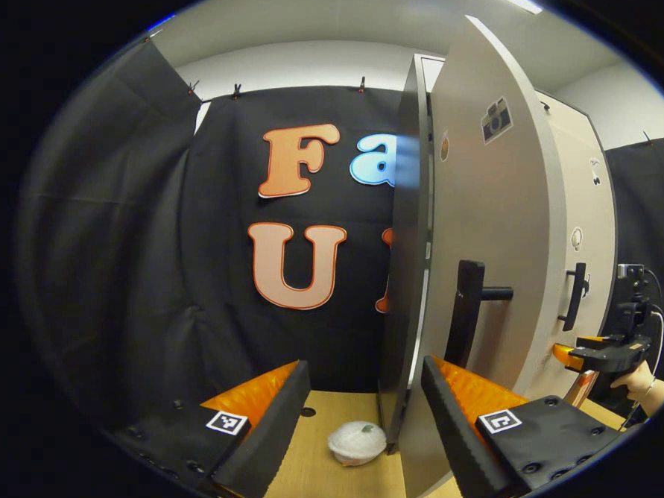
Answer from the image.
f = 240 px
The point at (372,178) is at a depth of 727 millimetres.
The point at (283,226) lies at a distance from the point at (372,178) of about 330 millimetres.
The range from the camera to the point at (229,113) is 757 millimetres.
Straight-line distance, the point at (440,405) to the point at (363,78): 1191 millimetres.
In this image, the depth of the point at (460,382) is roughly 92 millimetres.
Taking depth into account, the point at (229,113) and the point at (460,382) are 1087 millimetres apart.
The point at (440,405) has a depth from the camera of 80 millimetres.
